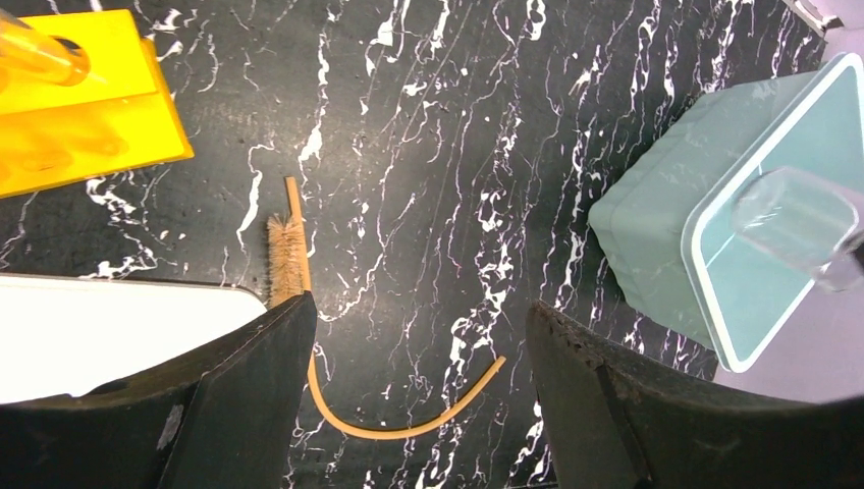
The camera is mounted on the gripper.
**Question:** Is the amber rubber hose at (352,430) sitting left or right of the fingertips?
**Answer:** Confirmed: left.

**Question:** Determine the axial distance between the fingertips and the amber rubber hose at (352,430). Roughly is fine.
**Answer:** About 54 millimeters, forward only.

